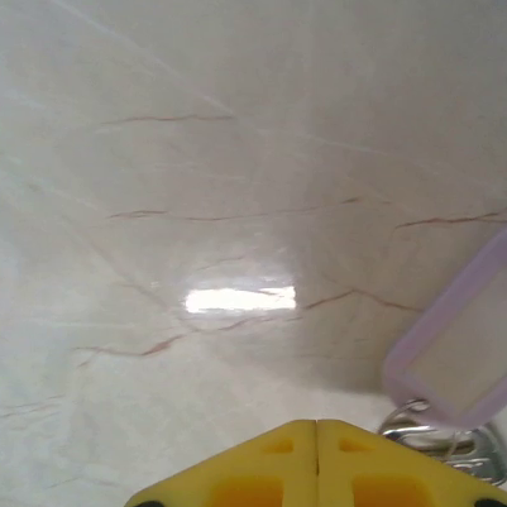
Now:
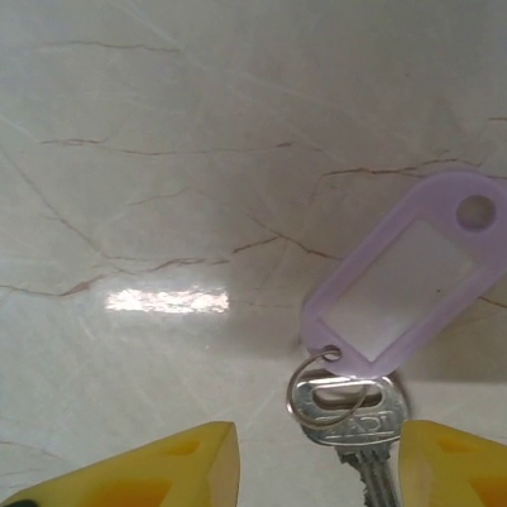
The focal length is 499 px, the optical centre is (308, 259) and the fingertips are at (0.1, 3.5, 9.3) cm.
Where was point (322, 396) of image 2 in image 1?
[411, 443]
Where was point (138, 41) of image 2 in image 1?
[190, 111]
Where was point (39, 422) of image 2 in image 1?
[137, 466]
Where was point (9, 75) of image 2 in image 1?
[73, 156]
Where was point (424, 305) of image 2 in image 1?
out of view
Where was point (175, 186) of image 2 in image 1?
[241, 248]
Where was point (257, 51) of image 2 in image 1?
[313, 109]
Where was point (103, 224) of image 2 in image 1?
[174, 288]
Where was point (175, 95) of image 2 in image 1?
[232, 161]
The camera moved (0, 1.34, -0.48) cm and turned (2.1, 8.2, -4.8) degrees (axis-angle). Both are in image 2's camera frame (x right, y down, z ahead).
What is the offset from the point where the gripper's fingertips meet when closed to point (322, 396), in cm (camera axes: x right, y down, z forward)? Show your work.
In image 1: (411, 443)
Lens distortion: small
With the camera's turn undone = (411, 443) rotated by (-2.1, -8.2, 4.8) degrees = (323, 466)
Parallax in y = 466 - 396 = 70 px
Pixels from centre = 466 - 259 = 207 px
Depth = (focal length * move down - pixels from centre * move ahead) / parallax = (499 * 1.34 - 207 * (-0.48)) / 70 = (668.66 - (-99.36)) / 70 = 768.02 / 70 = 11.0 cm
Right of the camera = (x - centre x) * depth / focal length = (322 - 308) * 11.0 / 499 = 0.3 cm
Down from the camera = (y - centre y) * depth / focal length = (396 - 259) * 11.0 / 499 = 3.0 cm
From the fingertips = (right, down, depth) - fingertips = (0.3, 3.0, 11.0) - (0.1, 3.5, 9.3) = (0.2, -0.5, 1.7) cm
Would closing now pinch that exact spot? no
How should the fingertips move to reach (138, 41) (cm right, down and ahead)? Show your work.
In image 1: (190, 111)
Lens distortion: small
With the camera's turn undone = (190, 111) rotated by (-2.1, -8.2, 4.8) degrees = (126, 112)
Parallax in y = 112 - 41 = 71 px
Pixels from centre = 112 - 259 = -147 px
Depth = (focal length * move down - pixels from centre * move ahead) / parallax = (499 * 1.34 - (-147) * (-0.48)) / 71 = (668.66 - 70.56) / 71 = 598.1 / 71 = 8.4 cm
Right of the camera = (x - centre x) * depth / focal length = (138 - 308) * 8.4 / 499 = -2.9 cm
Down from the camera = (y - centre y) * depth / focal length = (41 - 259) * 8.4 / 499 = -3.7 cm
From the fingertips = (right, down, depth) - fingertips = (-2.9, -3.7, 8.4) - (0.1, 3.5, 9.3) = (-3.0, -7.2, -0.9) cm
Would closing now pinch that exact spot? no
